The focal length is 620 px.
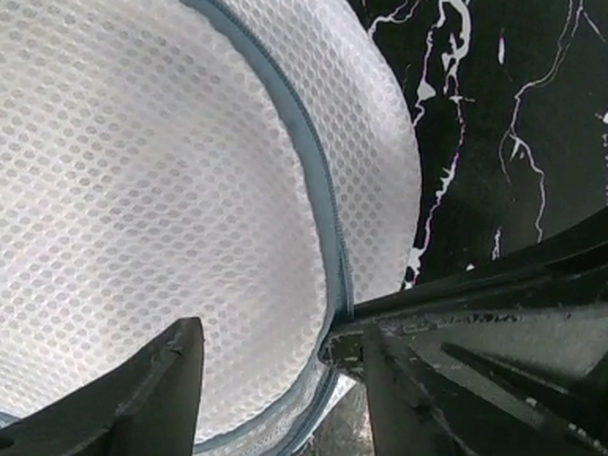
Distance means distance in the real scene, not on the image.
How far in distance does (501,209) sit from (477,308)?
12.9 cm

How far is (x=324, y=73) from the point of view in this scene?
0.193 m

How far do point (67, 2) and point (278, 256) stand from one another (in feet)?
0.270

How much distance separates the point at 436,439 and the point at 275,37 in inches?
5.42

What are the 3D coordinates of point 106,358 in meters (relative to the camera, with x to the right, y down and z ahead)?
(-0.059, 0.039, 0.182)

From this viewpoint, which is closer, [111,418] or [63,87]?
[111,418]

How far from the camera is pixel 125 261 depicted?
0.567ft

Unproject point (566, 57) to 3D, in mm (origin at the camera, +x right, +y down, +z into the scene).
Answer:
(116, -75, 276)

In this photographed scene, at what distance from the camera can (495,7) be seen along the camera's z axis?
10.23 inches

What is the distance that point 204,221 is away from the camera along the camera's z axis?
169 millimetres

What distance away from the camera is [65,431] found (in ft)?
0.260

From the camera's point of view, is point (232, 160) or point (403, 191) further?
point (403, 191)

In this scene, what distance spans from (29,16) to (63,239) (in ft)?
0.192

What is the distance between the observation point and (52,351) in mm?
182

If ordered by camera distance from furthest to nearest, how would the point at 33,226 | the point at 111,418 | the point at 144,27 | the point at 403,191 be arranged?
the point at 403,191 → the point at 33,226 → the point at 144,27 → the point at 111,418

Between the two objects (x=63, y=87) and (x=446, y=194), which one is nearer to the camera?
(x=63, y=87)

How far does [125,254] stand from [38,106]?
4.5 centimetres

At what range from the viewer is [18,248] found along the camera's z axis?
6.77 inches

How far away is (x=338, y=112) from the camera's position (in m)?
0.197

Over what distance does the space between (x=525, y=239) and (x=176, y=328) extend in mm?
200

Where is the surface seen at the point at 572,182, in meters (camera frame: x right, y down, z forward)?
(0.125, -0.021, 0.288)

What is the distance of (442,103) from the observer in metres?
0.259

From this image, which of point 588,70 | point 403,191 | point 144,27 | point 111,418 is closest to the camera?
point 111,418
